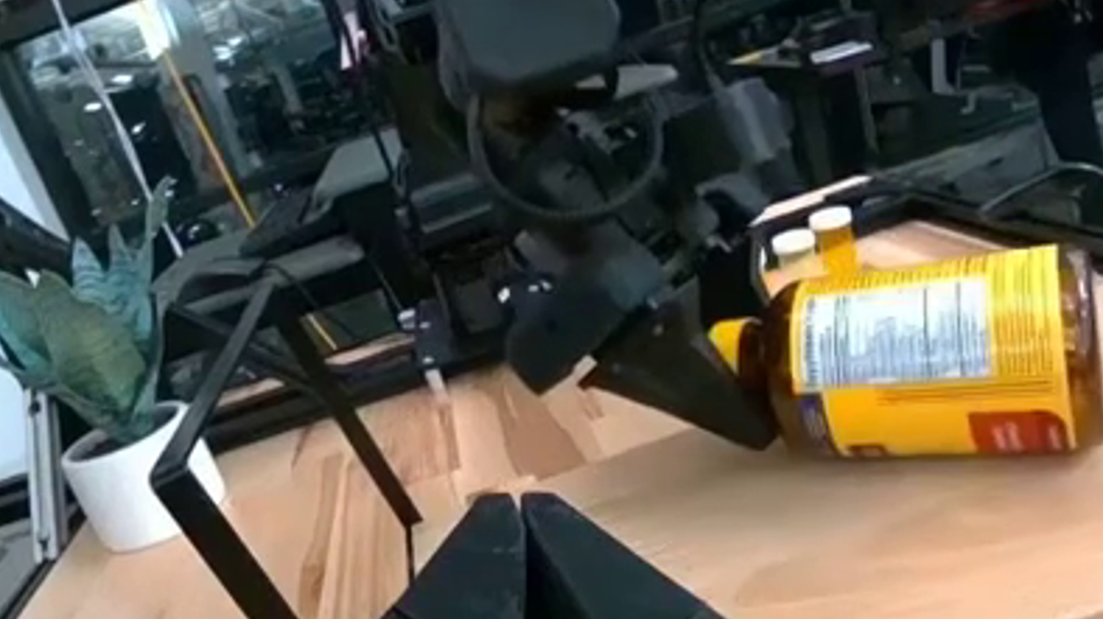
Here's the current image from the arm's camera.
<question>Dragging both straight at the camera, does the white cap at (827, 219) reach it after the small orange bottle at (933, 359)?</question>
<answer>yes</answer>
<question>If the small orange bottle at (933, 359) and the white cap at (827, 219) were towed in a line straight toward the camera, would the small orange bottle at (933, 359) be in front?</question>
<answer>yes</answer>
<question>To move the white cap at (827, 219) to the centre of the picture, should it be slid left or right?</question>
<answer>left</answer>
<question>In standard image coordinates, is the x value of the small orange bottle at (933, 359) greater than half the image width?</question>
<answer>yes</answer>
